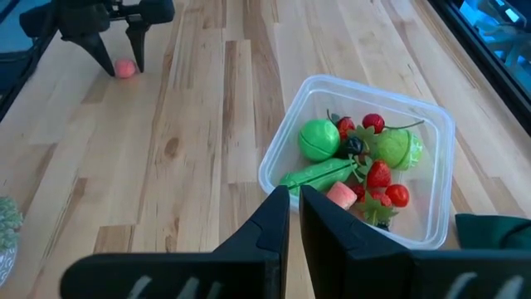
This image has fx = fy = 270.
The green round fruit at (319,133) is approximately 5.2 cm in width.
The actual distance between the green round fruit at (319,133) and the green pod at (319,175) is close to 5.6 cm.
